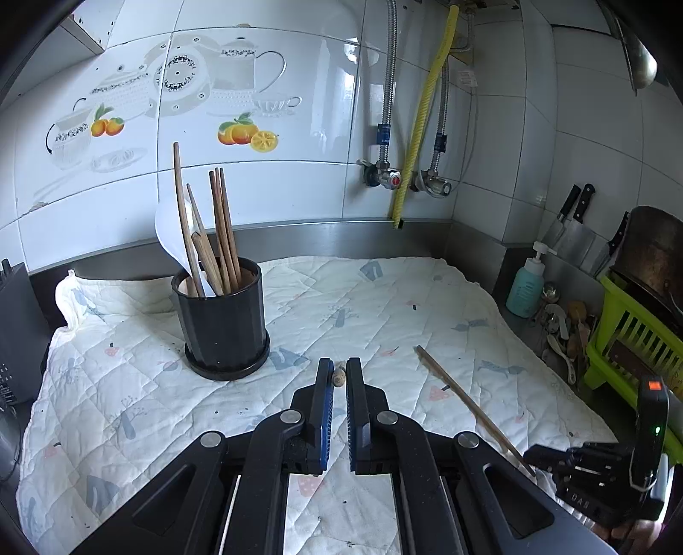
Question: From where the camera stands, is the spot at (218, 262) or the spot at (148, 459) closer? Reply in plain English.
Answer: Comparing the spot at (218, 262) with the spot at (148, 459), the nearer to the camera is the spot at (148, 459).

Question: From where the camera stands, is the spot at (441, 322) or the spot at (179, 419) closer? Reply in plain English.
Answer: Comparing the spot at (441, 322) with the spot at (179, 419), the nearer to the camera is the spot at (179, 419).

Question: From where the camera stands, is the spot at (455, 327) or the spot at (223, 281) closer? Reply in plain English.
Answer: Comparing the spot at (455, 327) with the spot at (223, 281), the nearer to the camera is the spot at (223, 281).

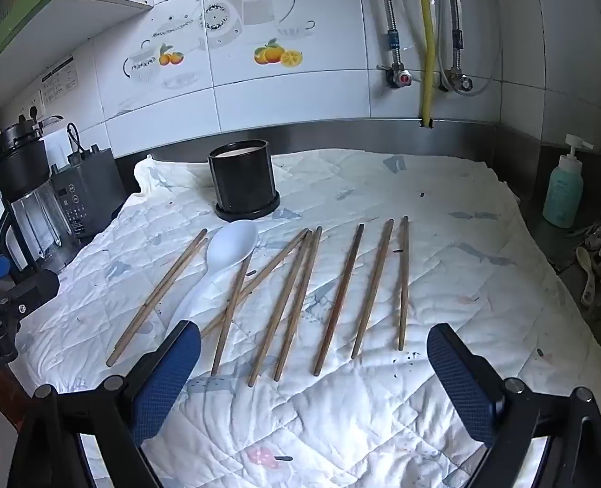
Question: From where the camera stands, is the spot at (486, 221) or the spot at (195, 81) closer? Reply in plain English.
Answer: Comparing the spot at (486, 221) with the spot at (195, 81), the nearer to the camera is the spot at (486, 221).

Question: From where the camera stands, is the spot at (228, 417) or the spot at (97, 151) closer? Reply in plain English.
Answer: Comparing the spot at (228, 417) with the spot at (97, 151), the nearer to the camera is the spot at (228, 417).

Question: From where the camera stands, is the spot at (140, 251) or the spot at (381, 271) closer? Reply in plain English.
Answer: Comparing the spot at (140, 251) with the spot at (381, 271), the nearer to the camera is the spot at (381, 271).

